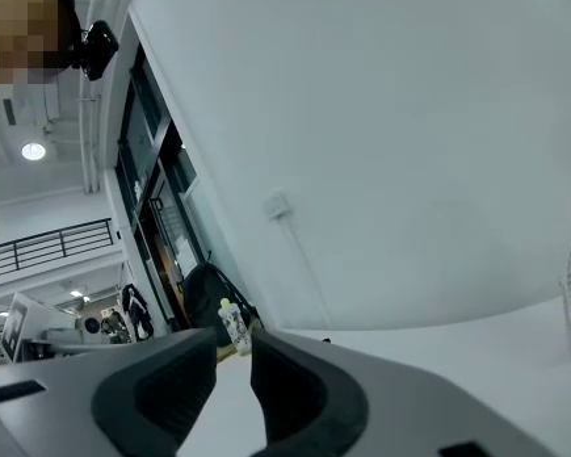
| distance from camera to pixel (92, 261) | 323 cm. |
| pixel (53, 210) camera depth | 273 cm. |
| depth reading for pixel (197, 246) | 183 cm. |
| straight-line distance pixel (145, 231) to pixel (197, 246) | 189 cm. |
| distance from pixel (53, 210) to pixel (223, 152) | 556 cm. |
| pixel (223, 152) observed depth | 90 cm. |
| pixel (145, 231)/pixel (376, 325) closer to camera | Pixel (376, 325). |
